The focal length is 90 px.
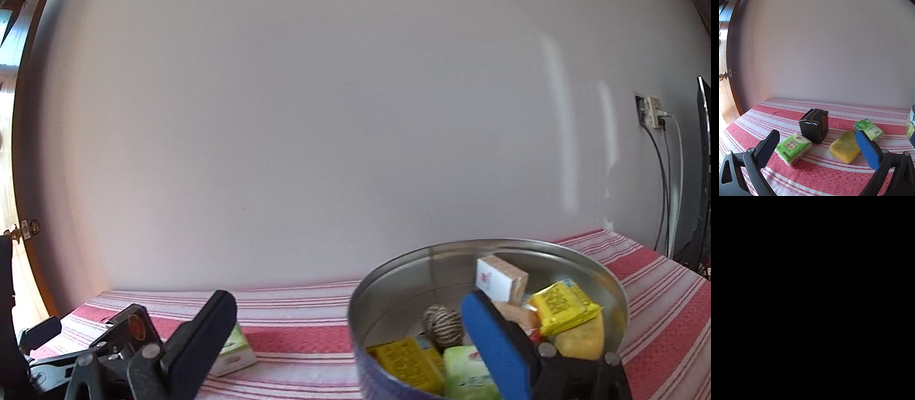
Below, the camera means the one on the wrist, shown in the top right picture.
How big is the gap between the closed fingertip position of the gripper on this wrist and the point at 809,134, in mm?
76

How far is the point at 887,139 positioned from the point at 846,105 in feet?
0.713

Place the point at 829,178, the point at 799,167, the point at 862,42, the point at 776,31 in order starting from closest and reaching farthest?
the point at 829,178, the point at 799,167, the point at 862,42, the point at 776,31

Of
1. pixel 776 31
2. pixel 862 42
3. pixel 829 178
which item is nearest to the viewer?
pixel 829 178

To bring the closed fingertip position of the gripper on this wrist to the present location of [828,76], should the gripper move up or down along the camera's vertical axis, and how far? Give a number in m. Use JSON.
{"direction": "up", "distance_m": 0.131}

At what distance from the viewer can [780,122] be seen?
283mm

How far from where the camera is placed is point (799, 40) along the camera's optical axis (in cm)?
34.3

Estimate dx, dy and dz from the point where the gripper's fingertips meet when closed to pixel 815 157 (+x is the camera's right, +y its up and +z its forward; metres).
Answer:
(-0.002, -0.079, 0.035)

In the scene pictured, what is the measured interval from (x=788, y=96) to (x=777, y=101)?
69 mm

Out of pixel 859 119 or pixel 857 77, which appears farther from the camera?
pixel 857 77

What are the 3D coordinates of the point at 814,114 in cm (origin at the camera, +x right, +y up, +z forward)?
(-0.6, -3.7, 20.2)

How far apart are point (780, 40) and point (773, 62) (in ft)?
0.394

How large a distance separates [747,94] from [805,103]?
525 mm

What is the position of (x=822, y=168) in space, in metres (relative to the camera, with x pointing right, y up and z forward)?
(0.010, -0.132, 0.137)

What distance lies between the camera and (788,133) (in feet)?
0.770

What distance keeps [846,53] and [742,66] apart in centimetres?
70.0

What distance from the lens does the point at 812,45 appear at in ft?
1.104

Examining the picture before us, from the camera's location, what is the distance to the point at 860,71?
1.048 feet

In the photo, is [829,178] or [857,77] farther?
[857,77]

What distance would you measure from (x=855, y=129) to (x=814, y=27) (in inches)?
15.54

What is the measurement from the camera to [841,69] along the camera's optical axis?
1.116 feet

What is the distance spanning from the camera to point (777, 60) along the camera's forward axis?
0.406m

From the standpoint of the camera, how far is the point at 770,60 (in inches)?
16.46

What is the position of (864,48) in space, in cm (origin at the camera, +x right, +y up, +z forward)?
(17.4, 18.9, 28.0)

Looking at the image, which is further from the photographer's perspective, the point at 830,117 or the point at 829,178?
the point at 830,117

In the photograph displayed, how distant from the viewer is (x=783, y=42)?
14.28 inches

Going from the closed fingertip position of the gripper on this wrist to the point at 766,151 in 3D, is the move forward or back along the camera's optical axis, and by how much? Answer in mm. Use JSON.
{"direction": "back", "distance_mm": 61}
